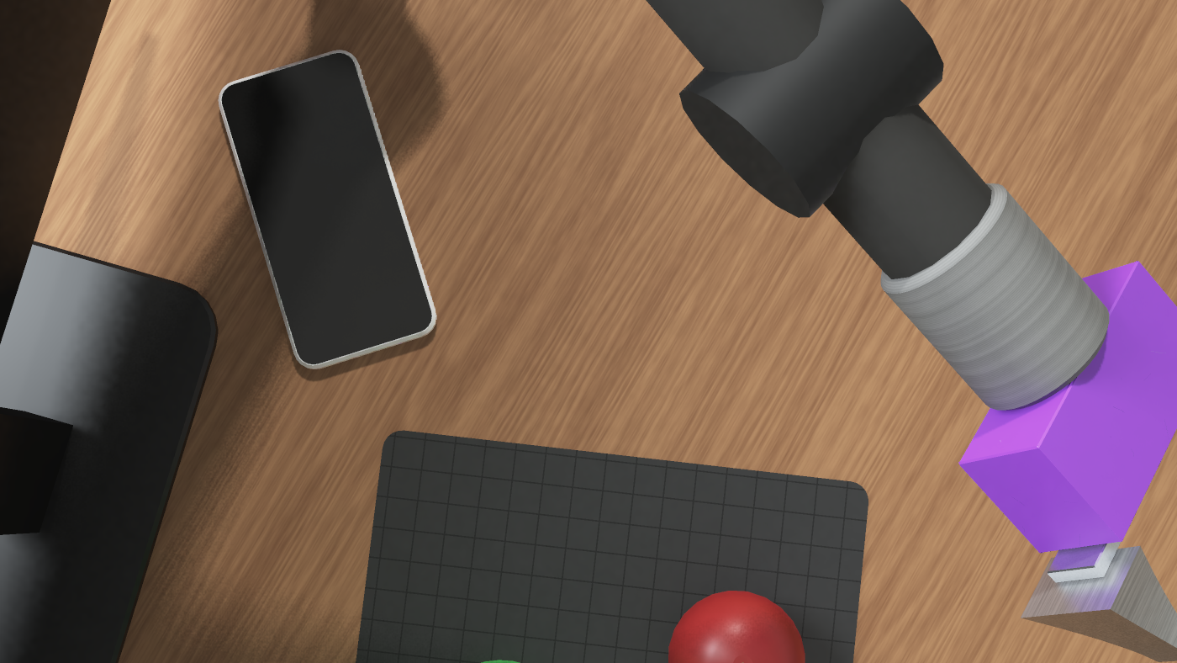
Input: How do pixel (889,51) and pixel (62,375) compare, which is closer to the camera?
Output: Pixel (889,51)
Input: please estimate depth for pixel (657,306)
(Unit: cm)
Output: 87.7 cm
Input: So how far away from us is the phone at (327,209) in this picture, in cm?
Output: 87.1 cm
Input: Pixel (567,548) is how far from the camera, in cm?
Output: 86.4 cm
Input: Now find how far the phone at (327,209) is from pixel (889,51). (Unit: cm)
Output: 38.3 cm
Input: What depth would a depth sensor at the camera report for pixel (332,265), in cm?
Output: 86.8 cm
Input: What distance is pixel (956,586) from the camera at, in cm?
Output: 86.6 cm
Input: Are the camera and pixel (493,469) separated by more than 54 cm?
Output: Yep
